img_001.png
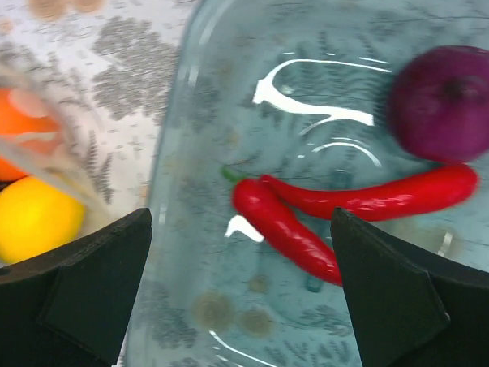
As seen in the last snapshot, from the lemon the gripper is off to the right.
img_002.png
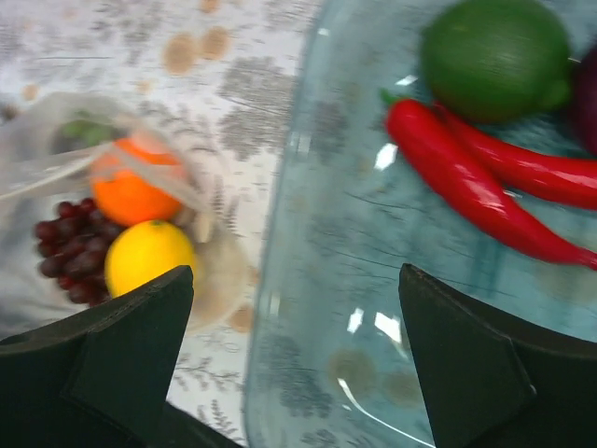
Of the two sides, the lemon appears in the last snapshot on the left.
